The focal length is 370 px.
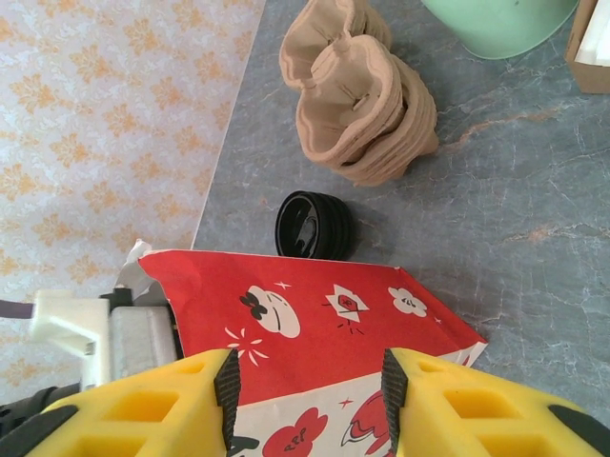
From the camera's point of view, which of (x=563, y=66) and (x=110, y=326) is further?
(x=563, y=66)

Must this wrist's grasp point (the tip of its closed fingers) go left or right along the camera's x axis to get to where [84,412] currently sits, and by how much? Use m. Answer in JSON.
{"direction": "left", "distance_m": 0.038}

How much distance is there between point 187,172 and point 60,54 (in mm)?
277

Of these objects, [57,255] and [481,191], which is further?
[57,255]

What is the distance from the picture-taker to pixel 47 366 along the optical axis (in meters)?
0.710

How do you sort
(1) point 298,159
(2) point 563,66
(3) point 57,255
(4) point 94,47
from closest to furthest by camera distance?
1. (2) point 563,66
2. (1) point 298,159
3. (4) point 94,47
4. (3) point 57,255

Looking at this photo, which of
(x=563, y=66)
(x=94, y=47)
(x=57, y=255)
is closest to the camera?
(x=563, y=66)

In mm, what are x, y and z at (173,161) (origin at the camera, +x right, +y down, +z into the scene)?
(-264, -125, 726)

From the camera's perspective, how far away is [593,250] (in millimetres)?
271

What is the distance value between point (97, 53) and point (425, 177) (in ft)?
1.806

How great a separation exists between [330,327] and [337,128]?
0.212 m

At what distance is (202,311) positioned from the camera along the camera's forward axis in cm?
17.5

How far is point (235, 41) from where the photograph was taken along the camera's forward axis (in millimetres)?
717

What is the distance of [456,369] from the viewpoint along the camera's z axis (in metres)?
0.076

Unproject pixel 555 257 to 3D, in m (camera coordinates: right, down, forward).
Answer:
(0.192, 0.025, 0.288)

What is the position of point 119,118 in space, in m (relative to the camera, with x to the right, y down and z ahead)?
(-0.328, -0.185, 0.641)

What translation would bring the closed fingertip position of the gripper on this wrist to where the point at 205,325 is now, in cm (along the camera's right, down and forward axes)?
(-4.7, 1.0, 7.6)

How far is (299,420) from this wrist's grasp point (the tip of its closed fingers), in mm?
102

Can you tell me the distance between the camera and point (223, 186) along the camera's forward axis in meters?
0.666

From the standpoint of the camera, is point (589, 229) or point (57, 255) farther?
point (57, 255)

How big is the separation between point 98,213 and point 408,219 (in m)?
0.564

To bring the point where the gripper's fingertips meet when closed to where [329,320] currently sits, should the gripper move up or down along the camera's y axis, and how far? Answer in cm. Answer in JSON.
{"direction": "down", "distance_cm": 2.1}

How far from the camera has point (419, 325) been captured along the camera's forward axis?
0.267 m

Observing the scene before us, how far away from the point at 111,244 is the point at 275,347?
2.076 feet

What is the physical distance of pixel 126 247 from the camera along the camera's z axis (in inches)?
28.59

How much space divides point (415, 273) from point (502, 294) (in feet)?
0.276

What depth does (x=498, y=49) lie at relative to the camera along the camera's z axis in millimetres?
323
